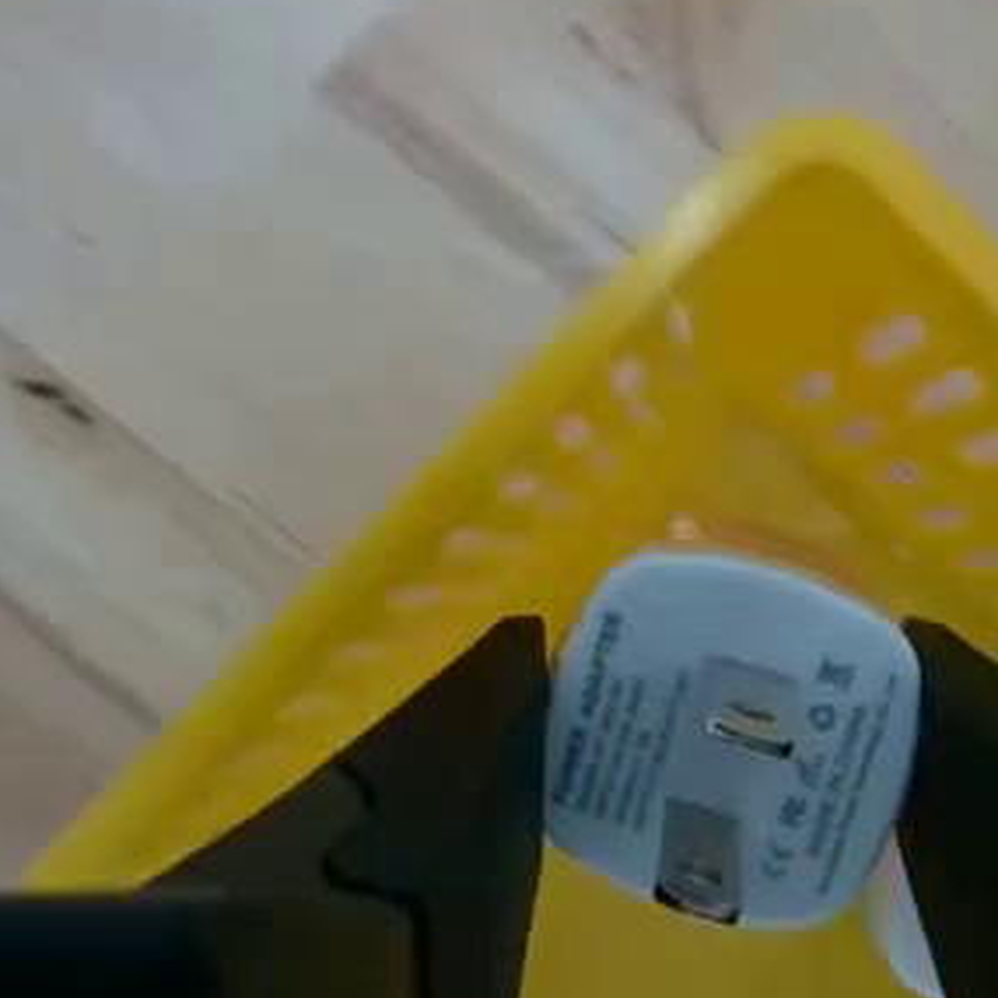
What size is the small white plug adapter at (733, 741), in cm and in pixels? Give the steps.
Physical span: about 2.9 cm
Endpoints: (554, 696), (904, 784)
Span in pixels = sqrt((904 - 554)^2 + (784 - 696)^2) = 361 px
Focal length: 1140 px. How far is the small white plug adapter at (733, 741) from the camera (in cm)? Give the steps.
Depth = focal length * physical span / span in pixels = 1140 * 2.9 / 361 = 9.2 cm
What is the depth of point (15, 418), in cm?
14.8
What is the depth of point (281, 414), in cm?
14.7
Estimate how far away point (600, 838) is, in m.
0.093
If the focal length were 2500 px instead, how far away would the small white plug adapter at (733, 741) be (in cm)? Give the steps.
Depth = focal length * physical span / span in pixels = 2500 * 2.9 / 361 = 20.1 cm
